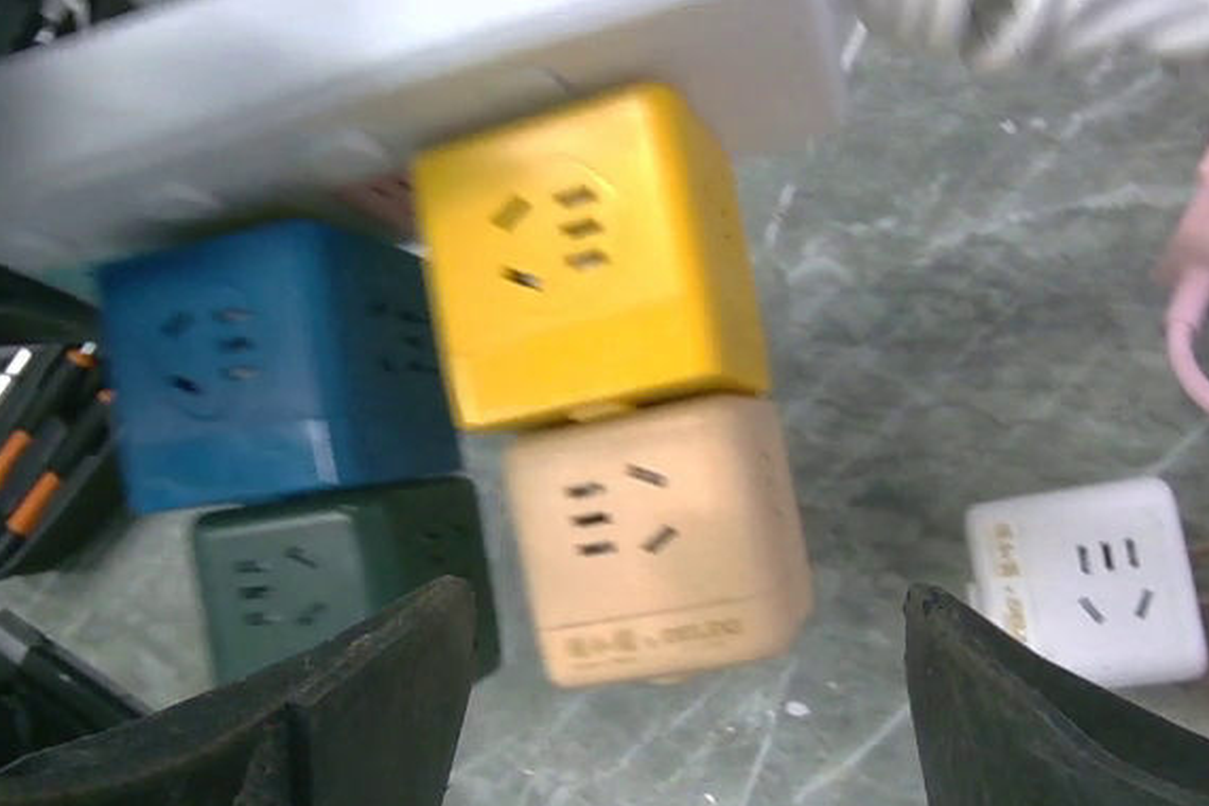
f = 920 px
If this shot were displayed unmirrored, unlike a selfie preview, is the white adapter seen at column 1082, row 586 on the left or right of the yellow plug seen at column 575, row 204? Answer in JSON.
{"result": "right"}

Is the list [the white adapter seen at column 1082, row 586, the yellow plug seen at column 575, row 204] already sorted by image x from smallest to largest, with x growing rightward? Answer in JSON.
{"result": "no"}

